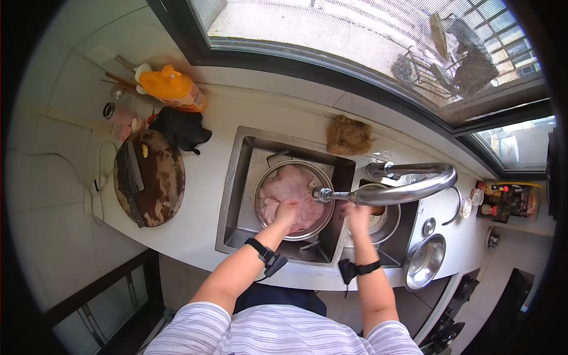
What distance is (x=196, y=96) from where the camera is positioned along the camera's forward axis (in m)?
0.425

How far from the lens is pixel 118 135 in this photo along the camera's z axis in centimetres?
47.9

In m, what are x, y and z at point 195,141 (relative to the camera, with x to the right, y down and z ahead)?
(-0.264, -0.099, 0.496)

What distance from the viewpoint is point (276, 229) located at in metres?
0.439

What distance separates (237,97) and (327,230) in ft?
1.860

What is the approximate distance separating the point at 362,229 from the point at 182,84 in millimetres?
572

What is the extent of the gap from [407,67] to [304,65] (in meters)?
0.335

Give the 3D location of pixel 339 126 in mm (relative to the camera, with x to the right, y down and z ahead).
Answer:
(163, -136, 495)

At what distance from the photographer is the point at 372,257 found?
0.381 meters

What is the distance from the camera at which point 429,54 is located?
0.374m

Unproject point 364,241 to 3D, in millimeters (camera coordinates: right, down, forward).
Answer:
(204, 169, 402)

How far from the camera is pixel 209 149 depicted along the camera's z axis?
528 mm

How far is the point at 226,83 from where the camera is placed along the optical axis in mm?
478

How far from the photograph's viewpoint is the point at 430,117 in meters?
0.341

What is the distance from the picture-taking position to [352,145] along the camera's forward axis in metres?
0.519

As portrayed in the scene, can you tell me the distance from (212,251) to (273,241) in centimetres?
24.6

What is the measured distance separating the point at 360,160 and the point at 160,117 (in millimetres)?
677
